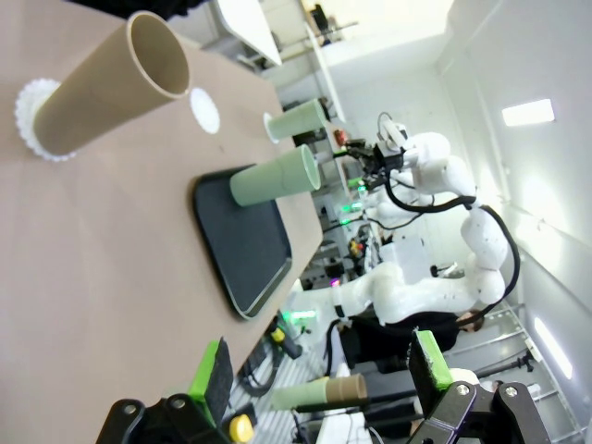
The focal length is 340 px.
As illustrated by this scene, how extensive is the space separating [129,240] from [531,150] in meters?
3.731

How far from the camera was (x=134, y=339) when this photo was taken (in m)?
0.332

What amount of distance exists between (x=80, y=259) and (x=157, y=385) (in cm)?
16.9

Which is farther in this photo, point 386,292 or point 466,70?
point 466,70

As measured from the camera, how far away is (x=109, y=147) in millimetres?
363

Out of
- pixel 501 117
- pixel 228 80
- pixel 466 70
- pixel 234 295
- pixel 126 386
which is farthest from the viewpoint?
pixel 466 70

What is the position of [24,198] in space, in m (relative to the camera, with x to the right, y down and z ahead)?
(-0.252, -0.027, 0.239)

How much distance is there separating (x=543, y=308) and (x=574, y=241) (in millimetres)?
1369

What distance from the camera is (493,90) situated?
3172mm

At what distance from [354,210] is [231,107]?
79.66 inches

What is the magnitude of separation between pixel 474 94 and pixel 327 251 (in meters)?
2.929

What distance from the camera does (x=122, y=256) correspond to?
34.9cm

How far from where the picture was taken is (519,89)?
2655mm

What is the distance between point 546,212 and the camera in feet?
9.485

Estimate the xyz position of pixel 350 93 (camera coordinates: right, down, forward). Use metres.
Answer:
(0.785, -1.941, 4.601)

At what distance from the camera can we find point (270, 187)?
60.3cm

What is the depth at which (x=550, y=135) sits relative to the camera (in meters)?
2.422

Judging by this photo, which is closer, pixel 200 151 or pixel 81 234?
pixel 81 234

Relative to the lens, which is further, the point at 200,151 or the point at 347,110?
the point at 347,110

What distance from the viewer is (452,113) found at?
14.286 ft

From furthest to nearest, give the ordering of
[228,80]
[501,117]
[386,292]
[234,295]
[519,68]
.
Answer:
[501,117] > [519,68] > [386,292] > [228,80] > [234,295]

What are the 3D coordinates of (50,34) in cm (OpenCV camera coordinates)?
(-29.7, -23.2, 27.7)

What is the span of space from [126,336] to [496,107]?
4.160m
